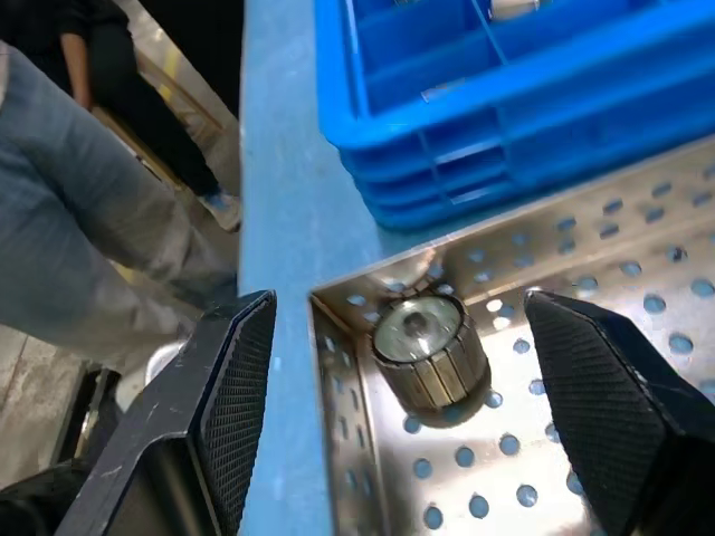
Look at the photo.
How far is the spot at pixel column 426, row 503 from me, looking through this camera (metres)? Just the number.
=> 0.143
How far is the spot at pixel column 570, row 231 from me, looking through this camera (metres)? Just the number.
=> 0.151
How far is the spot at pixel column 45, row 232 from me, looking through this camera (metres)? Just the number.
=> 0.648
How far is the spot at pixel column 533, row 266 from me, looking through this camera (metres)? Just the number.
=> 0.162
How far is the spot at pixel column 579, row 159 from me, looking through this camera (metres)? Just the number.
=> 0.162
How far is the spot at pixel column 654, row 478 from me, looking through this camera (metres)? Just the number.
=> 0.060
